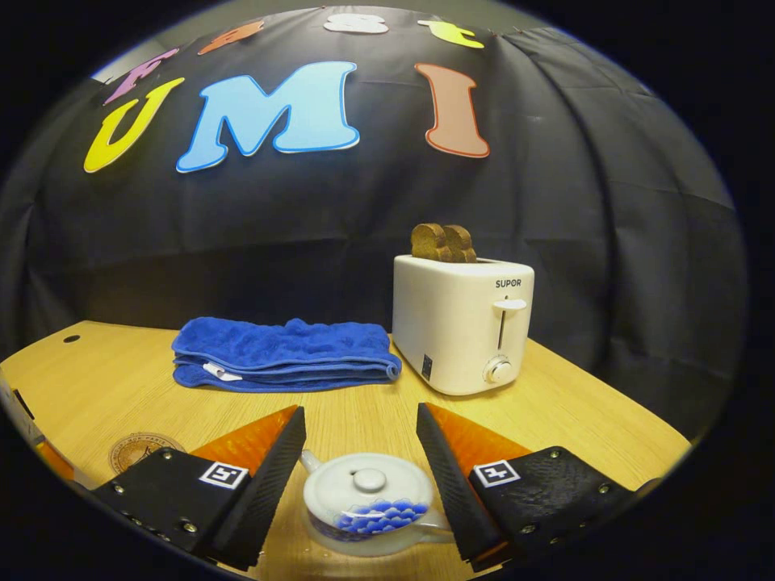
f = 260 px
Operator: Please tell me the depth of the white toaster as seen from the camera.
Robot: 24.3 cm.
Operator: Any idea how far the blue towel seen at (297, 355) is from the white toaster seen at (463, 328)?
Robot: 20.8 cm.
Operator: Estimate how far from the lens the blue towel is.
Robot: 32.3 cm.
